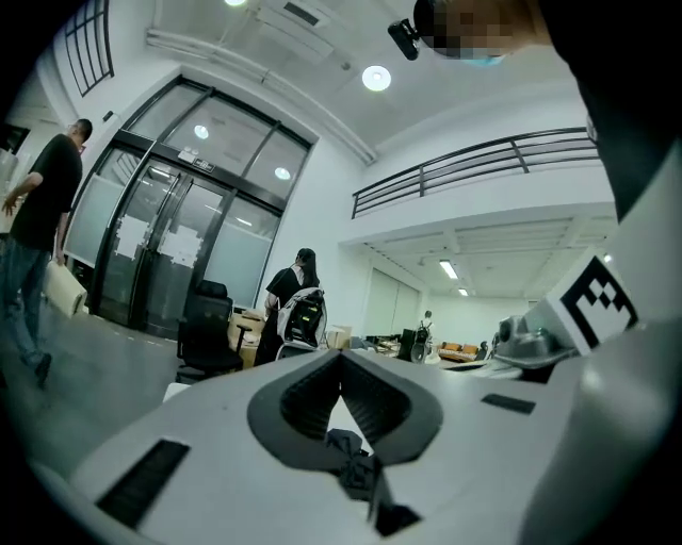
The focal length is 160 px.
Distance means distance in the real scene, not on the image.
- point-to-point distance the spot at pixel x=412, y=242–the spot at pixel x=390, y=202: 0.88 m
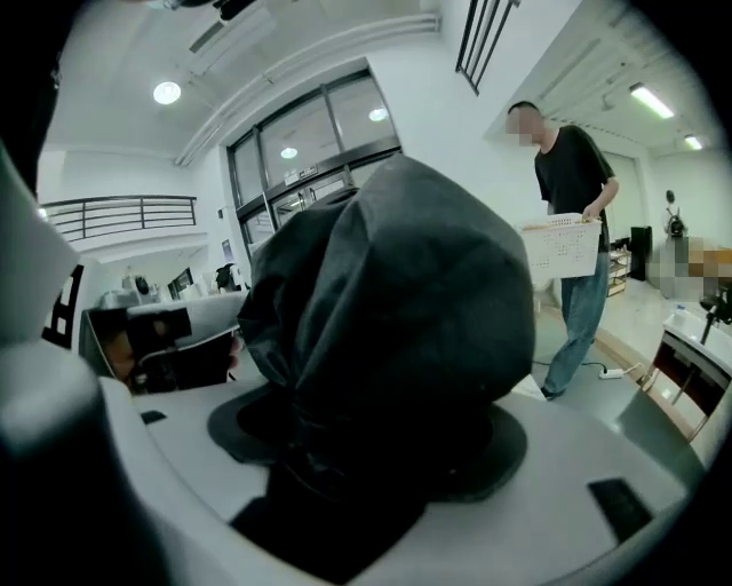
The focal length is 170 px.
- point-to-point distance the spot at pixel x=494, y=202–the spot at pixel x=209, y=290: 5.48 m
